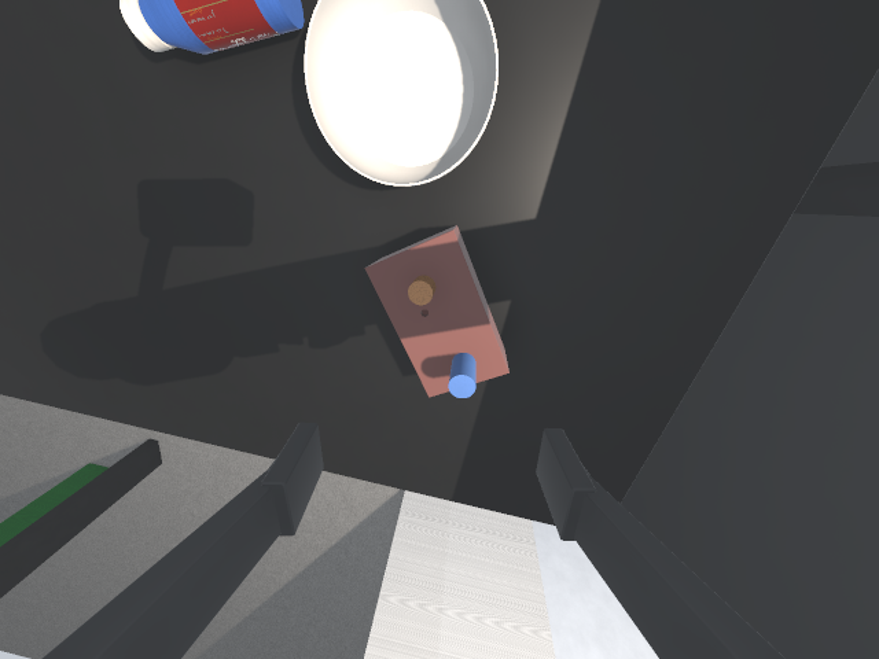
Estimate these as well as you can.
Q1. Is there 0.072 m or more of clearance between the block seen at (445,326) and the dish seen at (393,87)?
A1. nope

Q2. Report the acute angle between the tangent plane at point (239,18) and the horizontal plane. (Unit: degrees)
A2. about 54°

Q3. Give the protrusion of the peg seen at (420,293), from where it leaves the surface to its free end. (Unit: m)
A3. about 0.019 m

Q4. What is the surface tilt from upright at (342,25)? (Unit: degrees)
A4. about 31°

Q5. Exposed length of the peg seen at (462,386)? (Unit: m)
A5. about 0.038 m

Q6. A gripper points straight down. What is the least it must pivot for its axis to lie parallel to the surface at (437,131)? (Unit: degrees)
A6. about 90°

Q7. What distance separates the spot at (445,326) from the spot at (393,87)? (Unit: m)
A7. about 0.185 m

